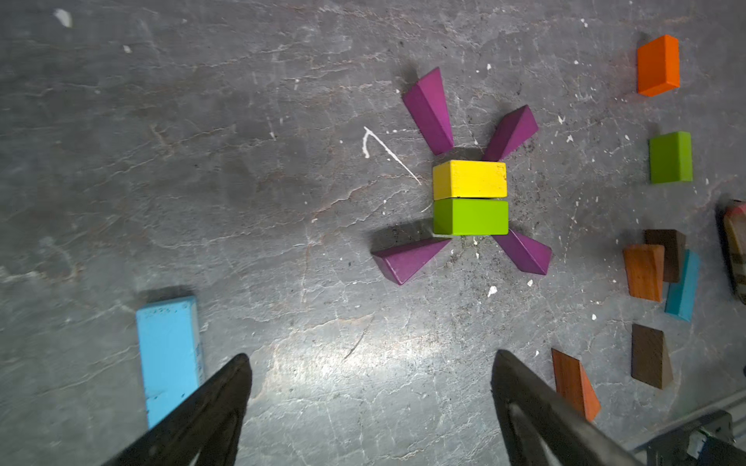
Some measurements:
The true width of the yellow brick is 1.2 in.
Between the yellow brick located at (x=462, y=178) and the green block located at (x=462, y=216), the distance is 1.2 in.
In this image, the depth of the green block located at (x=462, y=216) is roughly 8.6 in.
The overall length of the green block located at (x=462, y=216) works out to 2.6 in.
At its longest, the yellow brick measures roughly 2.6 in.
